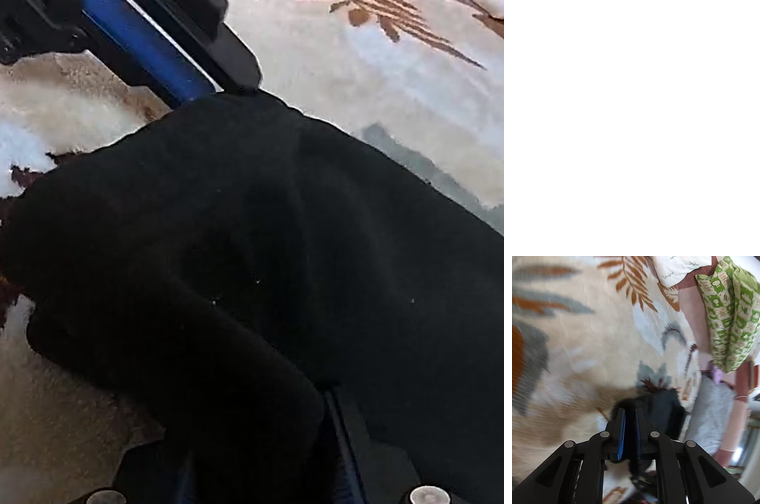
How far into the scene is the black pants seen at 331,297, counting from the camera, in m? around 0.116 metres
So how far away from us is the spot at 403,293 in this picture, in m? around 0.123 metres
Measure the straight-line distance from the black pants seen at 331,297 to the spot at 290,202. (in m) around 0.023 metres
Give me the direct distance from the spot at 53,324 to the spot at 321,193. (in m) around 0.073 metres
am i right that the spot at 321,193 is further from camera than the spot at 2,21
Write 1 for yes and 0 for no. 0
